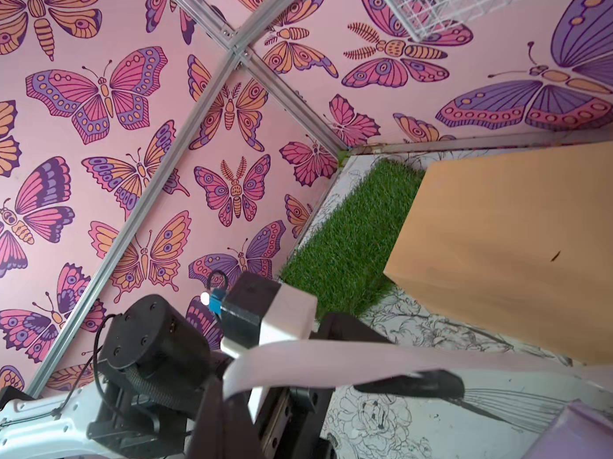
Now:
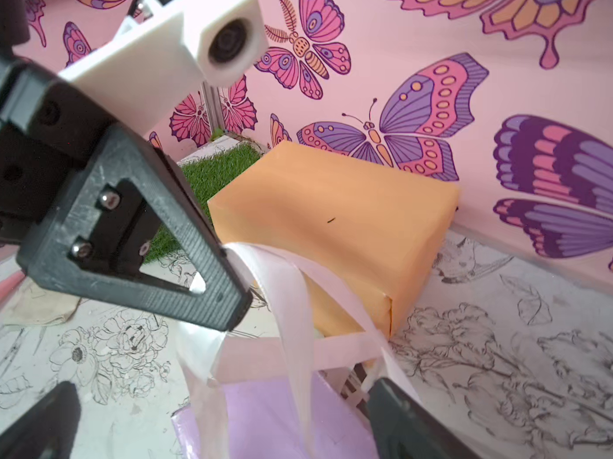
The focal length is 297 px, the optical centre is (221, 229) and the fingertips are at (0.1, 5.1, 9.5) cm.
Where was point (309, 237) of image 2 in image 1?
[538, 277]
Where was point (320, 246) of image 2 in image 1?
[557, 285]
